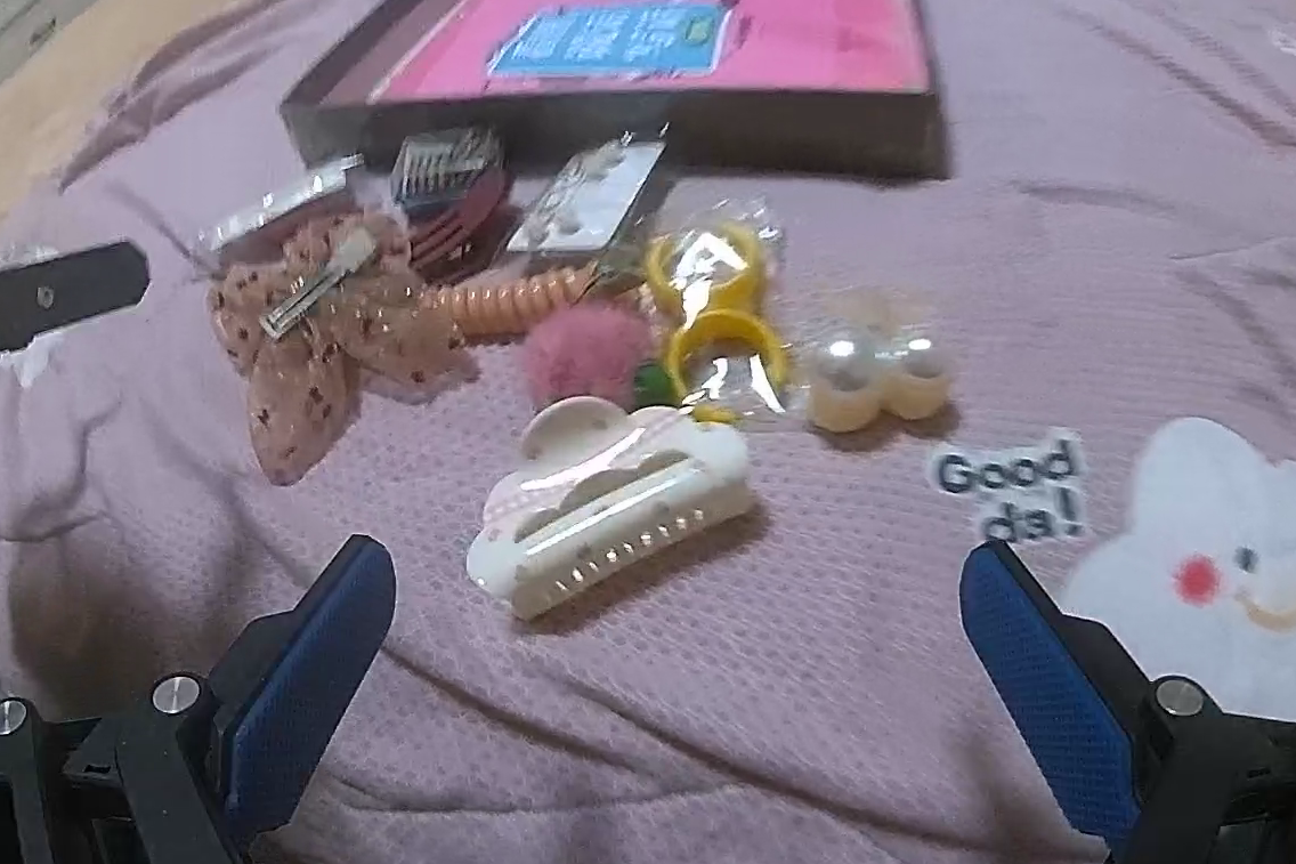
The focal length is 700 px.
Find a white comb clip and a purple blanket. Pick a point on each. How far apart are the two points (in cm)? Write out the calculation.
White comb clip: at (610, 486), depth ~ 17.1 cm
Purple blanket: at (750, 780), depth ~ 14.9 cm
Gap across the image ~ 8.0 cm
Depth gap = 17.1 - 14.9 = 2.2 cm
Distance = sqrt(gap across the image**2 + depth gap**2) = sqrt(8.0**2 + 2.2**2) = 8.3 cm
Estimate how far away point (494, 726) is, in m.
0.163
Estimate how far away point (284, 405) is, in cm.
20.1
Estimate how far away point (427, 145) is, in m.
0.276
